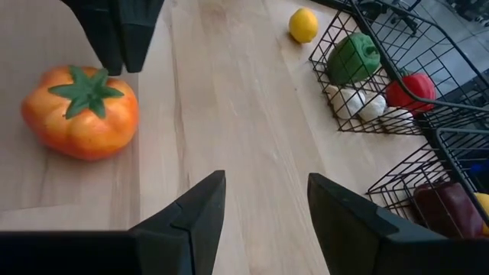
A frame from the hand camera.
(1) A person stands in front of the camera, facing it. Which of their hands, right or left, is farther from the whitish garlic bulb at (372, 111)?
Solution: Right
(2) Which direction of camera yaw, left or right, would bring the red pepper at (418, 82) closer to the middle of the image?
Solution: Right
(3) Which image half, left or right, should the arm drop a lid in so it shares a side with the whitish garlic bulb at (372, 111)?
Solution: Right
